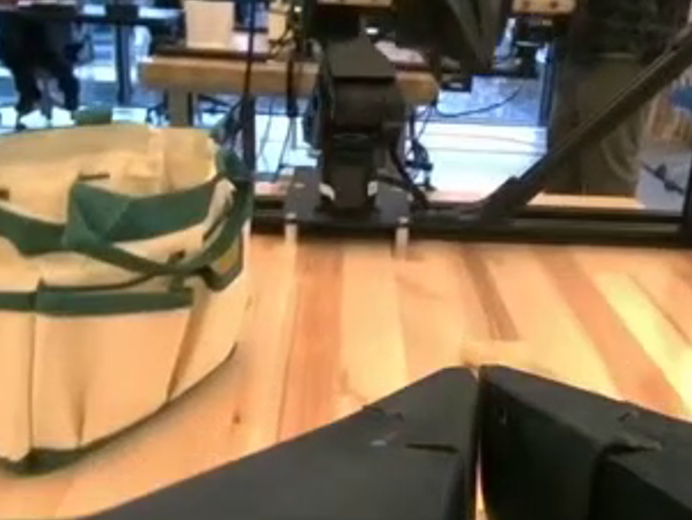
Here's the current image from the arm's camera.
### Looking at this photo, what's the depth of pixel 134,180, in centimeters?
49.4 cm.

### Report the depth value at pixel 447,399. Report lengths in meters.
0.084 m.

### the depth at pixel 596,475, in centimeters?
6.0 cm.

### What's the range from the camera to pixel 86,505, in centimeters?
36.2 cm.

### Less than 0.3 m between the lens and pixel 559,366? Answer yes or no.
No.

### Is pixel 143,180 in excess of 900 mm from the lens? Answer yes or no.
No.

